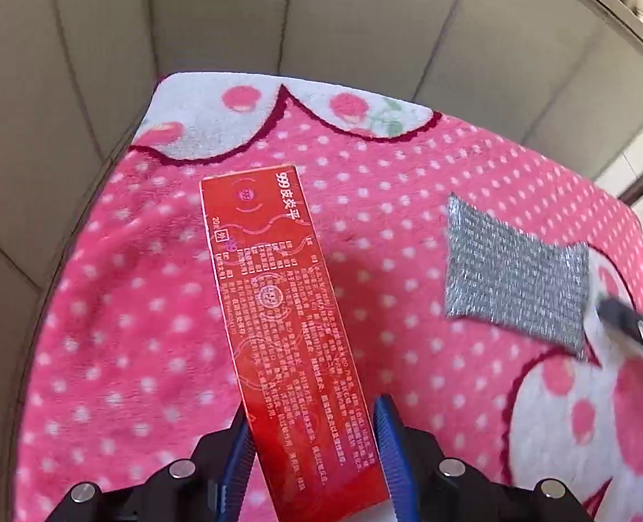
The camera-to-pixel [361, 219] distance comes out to 20 centimetres.
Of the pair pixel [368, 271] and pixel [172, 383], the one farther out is pixel [368, 271].
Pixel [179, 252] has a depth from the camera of 17 centimetres.
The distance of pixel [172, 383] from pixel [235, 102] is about 20 centimetres.
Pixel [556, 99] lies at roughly 79 centimetres from the camera.
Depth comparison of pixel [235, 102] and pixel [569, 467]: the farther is pixel [235, 102].
